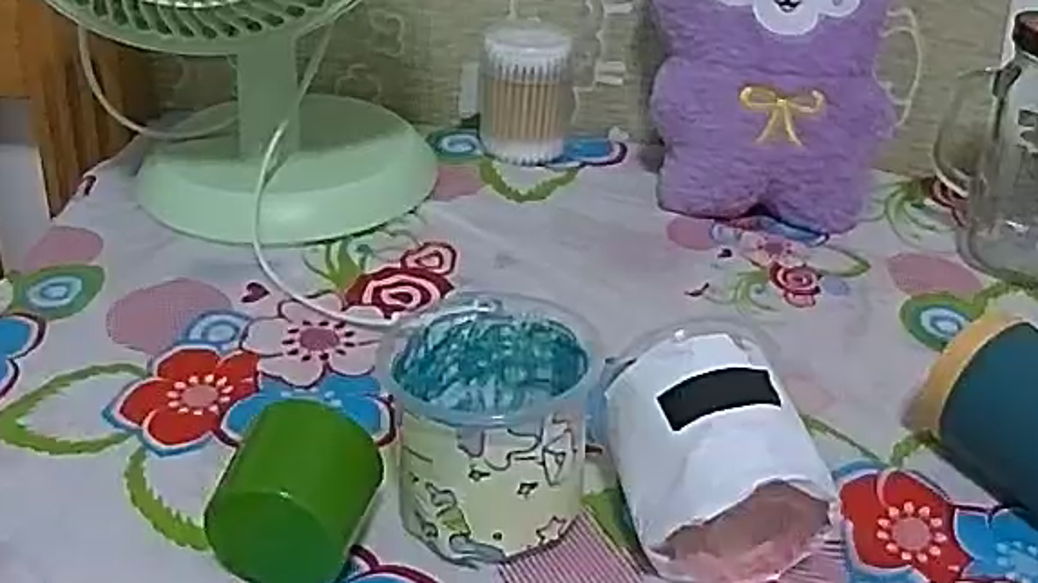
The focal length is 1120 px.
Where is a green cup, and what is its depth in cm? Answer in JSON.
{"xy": [292, 495], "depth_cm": 35.4}
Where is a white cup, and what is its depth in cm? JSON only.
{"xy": [718, 455], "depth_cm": 35.2}
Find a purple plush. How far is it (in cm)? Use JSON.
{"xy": [768, 57], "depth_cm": 56.3}
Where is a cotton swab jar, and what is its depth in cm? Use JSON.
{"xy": [524, 93], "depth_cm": 65.2}
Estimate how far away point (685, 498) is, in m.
0.351
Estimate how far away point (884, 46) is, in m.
0.642
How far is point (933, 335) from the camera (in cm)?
51.6
